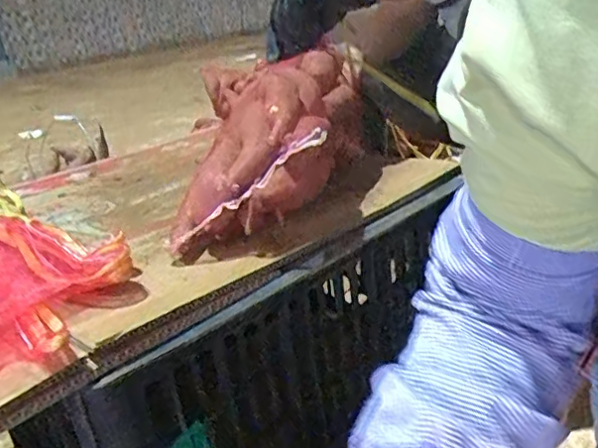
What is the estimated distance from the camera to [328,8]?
660 mm

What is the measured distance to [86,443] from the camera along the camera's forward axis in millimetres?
362

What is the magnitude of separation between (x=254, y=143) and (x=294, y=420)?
0.806 ft

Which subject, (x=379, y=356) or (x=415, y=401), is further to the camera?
(x=379, y=356)

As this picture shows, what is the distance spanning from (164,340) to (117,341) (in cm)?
3.4

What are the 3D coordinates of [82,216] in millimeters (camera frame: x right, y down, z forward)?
(-234, -8, 619)

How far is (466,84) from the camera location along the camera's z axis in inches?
9.52

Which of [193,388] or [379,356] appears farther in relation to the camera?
[379,356]

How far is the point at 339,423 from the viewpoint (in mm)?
549

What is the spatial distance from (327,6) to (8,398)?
0.526 m

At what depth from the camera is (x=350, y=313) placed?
1.764 feet

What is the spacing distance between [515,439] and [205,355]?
0.220m

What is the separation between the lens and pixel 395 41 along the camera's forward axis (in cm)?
90.5

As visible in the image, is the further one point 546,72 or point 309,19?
point 309,19

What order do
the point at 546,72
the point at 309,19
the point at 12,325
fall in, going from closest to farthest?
the point at 546,72 → the point at 12,325 → the point at 309,19

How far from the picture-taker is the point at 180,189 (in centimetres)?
70.3

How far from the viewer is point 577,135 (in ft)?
0.651

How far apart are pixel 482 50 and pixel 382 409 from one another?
186 millimetres

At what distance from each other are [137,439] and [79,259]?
15.4 cm

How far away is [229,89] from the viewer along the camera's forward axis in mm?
1521

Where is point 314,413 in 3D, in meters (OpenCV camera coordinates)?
(0.015, 0.175, 0.525)

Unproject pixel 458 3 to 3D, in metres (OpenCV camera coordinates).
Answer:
(0.270, -0.373, 0.966)

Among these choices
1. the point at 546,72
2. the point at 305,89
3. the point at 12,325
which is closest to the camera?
the point at 546,72
